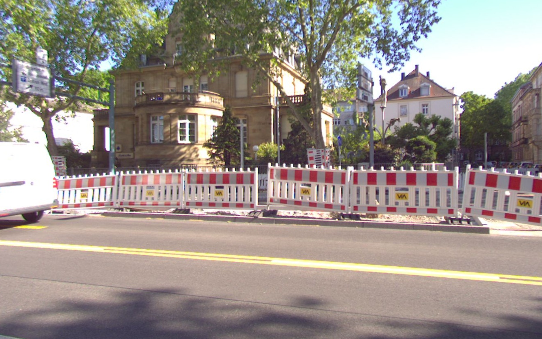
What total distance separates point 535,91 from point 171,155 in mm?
54660

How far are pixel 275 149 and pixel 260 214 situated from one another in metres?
20.0

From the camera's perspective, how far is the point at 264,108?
3465 cm

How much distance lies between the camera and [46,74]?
23743mm

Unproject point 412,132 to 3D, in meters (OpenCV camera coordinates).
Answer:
(10.30, -2.63, 29.11)

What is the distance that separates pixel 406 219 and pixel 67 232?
7988mm

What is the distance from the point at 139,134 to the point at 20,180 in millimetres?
26352

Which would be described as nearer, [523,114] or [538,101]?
[538,101]

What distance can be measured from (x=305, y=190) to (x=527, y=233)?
15.2 m

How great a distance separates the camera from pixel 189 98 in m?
33.3

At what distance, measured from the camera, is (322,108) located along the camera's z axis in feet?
77.4

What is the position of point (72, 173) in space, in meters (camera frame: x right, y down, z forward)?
(-4.61, 0.09, 9.69)

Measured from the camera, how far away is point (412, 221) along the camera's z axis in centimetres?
1053

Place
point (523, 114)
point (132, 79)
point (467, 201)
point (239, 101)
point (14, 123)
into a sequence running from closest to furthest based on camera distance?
point (467, 201) < point (239, 101) < point (132, 79) < point (14, 123) < point (523, 114)

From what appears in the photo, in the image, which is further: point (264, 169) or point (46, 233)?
point (264, 169)

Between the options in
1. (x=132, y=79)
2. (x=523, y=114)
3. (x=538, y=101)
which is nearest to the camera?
(x=132, y=79)

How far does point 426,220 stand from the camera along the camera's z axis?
1047cm

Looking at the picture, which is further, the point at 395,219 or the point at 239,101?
the point at 239,101

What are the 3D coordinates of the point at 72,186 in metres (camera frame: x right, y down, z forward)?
(-4.61, 0.39, 9.73)

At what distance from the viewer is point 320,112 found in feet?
76.1

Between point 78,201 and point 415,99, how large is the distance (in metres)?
60.1

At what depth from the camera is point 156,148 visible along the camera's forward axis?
33.1 meters

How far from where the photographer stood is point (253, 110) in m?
35.1
